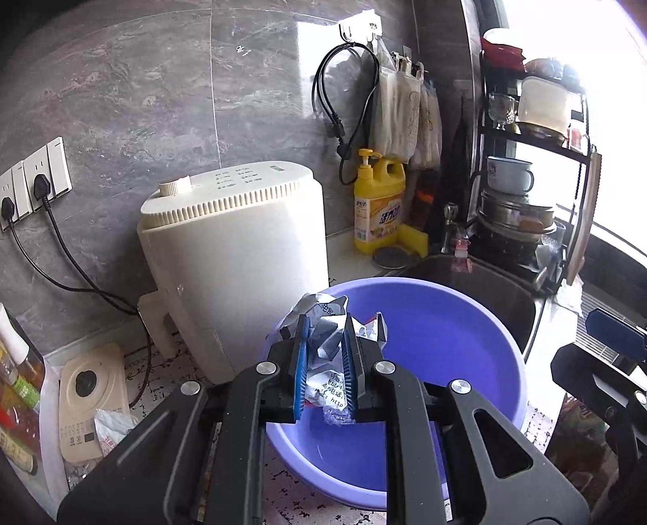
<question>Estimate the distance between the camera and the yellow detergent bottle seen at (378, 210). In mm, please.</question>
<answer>532 millimeters</answer>
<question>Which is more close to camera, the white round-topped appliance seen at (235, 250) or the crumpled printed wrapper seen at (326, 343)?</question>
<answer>The crumpled printed wrapper</answer>
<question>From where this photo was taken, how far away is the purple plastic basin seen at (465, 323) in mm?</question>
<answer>193 millimeters</answer>
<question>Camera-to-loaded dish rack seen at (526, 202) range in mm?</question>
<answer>427 millimeters</answer>
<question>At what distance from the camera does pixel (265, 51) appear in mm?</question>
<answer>317 millimeters</answer>
